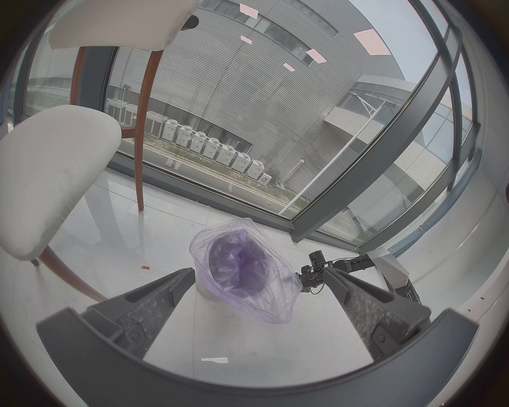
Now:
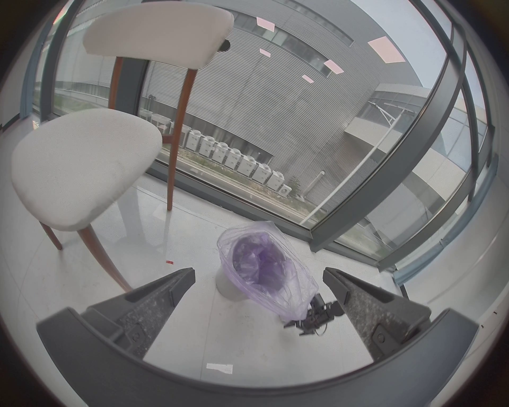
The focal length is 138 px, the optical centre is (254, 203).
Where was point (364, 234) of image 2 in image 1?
[343, 219]
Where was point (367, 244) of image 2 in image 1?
[346, 229]
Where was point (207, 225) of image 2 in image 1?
[183, 223]
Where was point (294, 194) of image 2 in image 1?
[275, 182]
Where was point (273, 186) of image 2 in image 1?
[253, 175]
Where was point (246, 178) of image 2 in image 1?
[225, 167]
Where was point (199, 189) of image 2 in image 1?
[173, 185]
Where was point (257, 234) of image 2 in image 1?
[235, 232]
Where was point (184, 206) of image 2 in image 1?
[158, 204]
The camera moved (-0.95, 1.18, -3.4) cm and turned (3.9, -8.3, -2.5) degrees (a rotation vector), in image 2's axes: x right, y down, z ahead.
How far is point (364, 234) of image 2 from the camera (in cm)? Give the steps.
Match in image 1: (343, 219)
Lens distortion: too large to triangulate
Estimated depth ≈ 107.0 cm
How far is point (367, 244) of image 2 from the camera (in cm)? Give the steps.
Match in image 1: (346, 229)
Lens distortion: too large to triangulate
Estimated depth ≈ 116.8 cm
